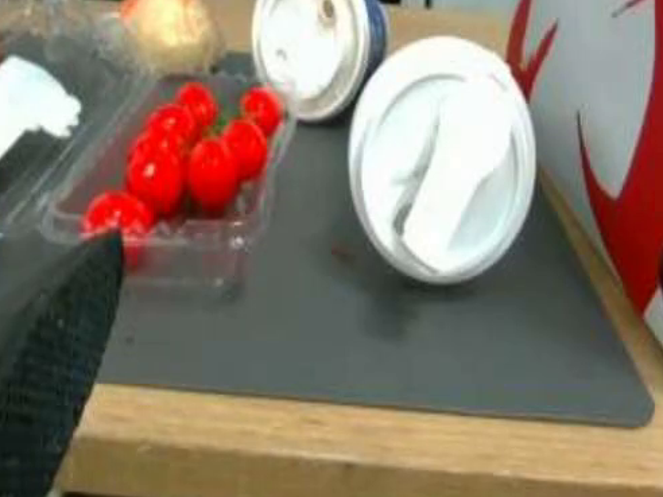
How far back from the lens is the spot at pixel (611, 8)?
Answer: 0.33 meters
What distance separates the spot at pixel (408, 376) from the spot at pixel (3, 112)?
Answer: 0.26 meters
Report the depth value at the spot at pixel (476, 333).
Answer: 0.31 meters
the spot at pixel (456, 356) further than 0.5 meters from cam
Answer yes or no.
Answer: No
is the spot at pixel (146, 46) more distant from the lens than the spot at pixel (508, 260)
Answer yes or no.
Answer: Yes
